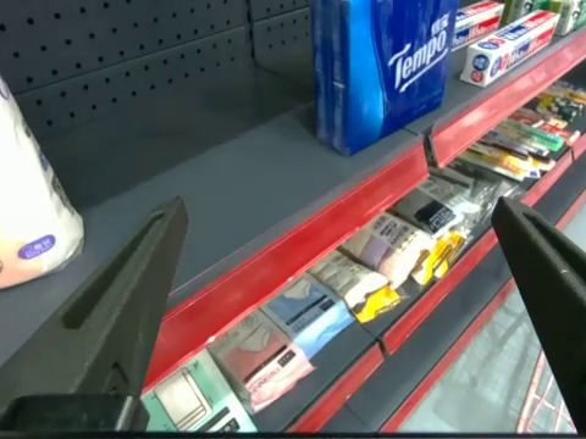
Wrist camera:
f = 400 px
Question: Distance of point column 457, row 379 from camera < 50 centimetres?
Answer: no

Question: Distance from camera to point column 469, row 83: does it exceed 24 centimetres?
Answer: yes

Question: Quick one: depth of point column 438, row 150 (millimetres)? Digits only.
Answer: 450

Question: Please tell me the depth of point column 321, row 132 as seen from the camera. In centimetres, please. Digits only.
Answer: 41.2

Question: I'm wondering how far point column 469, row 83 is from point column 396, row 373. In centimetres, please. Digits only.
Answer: 82.6

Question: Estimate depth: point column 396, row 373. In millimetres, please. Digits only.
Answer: 1082

